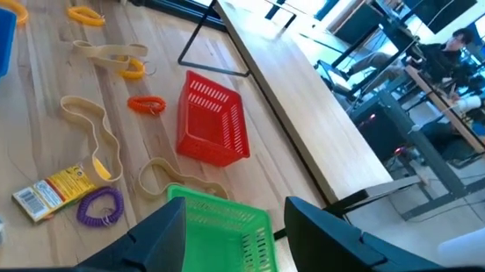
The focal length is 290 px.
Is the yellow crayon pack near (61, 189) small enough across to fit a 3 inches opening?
Yes

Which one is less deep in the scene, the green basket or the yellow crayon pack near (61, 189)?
The yellow crayon pack

